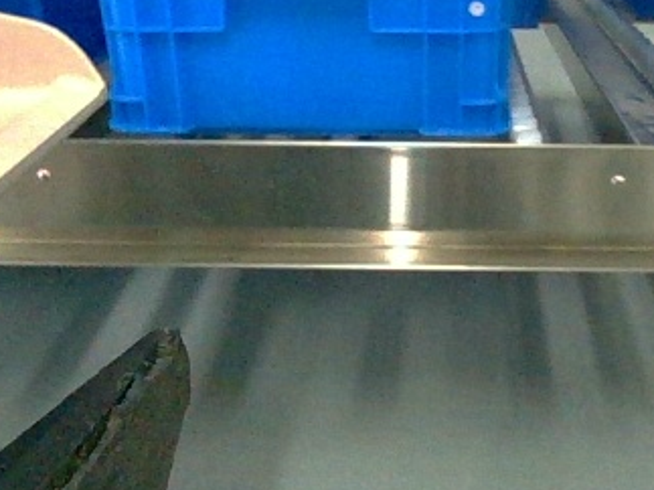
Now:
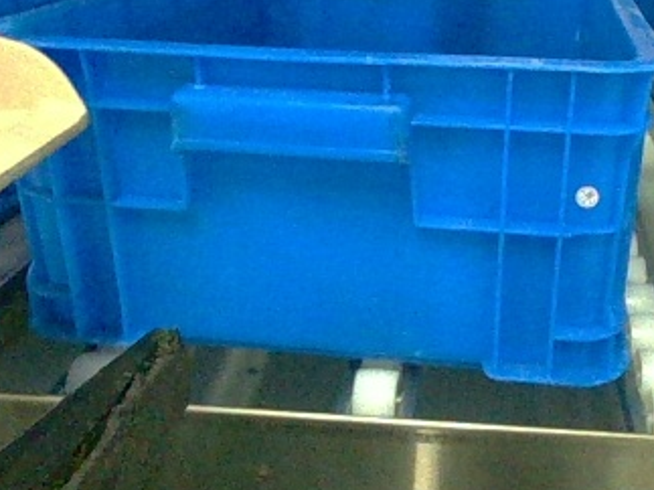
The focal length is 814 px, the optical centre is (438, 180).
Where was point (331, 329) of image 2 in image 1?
[318, 114]
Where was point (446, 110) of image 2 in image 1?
out of view
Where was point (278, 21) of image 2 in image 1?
out of view
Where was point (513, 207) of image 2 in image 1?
[431, 16]
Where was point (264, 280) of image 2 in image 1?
[273, 81]
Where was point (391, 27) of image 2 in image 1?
out of view
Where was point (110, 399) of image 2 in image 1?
on the gripper
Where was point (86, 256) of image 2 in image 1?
[153, 70]
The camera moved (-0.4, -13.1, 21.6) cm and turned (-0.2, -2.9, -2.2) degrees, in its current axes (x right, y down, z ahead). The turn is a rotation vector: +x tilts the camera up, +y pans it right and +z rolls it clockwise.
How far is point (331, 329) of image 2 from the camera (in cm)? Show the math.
Same point in image 1: (318, 114)
Lens distortion: small
Without the rotation = (318, 114) rotated by (0.2, 2.9, 2.2) degrees = (362, 108)
Shift in y = 108 - 329 = -221 px
Pixels from centre = 108 - 180 = -72 px
Depth = (focal length * move down - pixels from centre * move ahead) / shift = (814 * (-13.1) - (-72) * 21.6) / (-221) = (-10663.4 - (-1555.2)) / (-221) = -9108.2 / (-221) = 41.2 cm
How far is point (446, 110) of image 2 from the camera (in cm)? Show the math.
Same point in image 1: out of view, so can't triangulate
Depth by eye ~ 35.0 cm
